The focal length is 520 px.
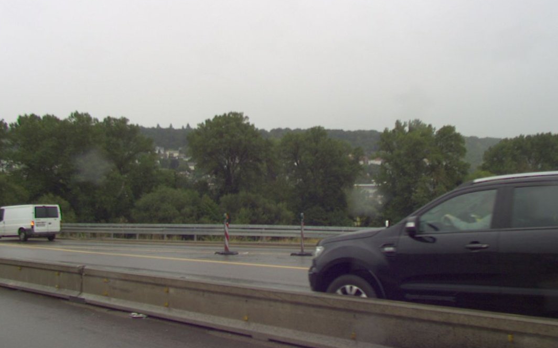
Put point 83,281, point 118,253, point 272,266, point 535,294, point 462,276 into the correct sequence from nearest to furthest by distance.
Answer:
point 535,294 < point 462,276 < point 83,281 < point 272,266 < point 118,253

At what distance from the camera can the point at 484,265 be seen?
5.12m

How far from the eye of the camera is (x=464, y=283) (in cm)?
528

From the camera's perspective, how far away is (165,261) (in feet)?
56.5

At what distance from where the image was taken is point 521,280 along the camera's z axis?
4857 millimetres

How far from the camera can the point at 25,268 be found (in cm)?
967

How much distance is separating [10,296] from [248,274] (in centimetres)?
536

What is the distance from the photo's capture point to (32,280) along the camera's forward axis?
31.2 feet

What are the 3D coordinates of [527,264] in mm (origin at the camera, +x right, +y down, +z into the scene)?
(2307, 824, 4887)

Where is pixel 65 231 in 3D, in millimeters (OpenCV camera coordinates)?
(-12075, 3154, 29089)

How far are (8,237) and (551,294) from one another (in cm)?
3049

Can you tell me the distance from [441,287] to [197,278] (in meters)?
7.33

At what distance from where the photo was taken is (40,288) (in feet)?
30.5

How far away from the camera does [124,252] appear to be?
22.0 m

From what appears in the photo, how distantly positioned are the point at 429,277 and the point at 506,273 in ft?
2.51

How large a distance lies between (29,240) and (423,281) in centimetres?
2726

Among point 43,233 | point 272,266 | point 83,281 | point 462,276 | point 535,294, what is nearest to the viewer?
point 535,294

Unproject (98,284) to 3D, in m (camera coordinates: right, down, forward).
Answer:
(-2.86, 1.71, 8.13)

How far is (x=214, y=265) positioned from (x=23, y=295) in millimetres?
6707

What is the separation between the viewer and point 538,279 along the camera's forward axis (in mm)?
4780

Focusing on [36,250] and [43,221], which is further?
[43,221]

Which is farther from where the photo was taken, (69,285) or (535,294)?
(69,285)

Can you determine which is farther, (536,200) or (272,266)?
(272,266)
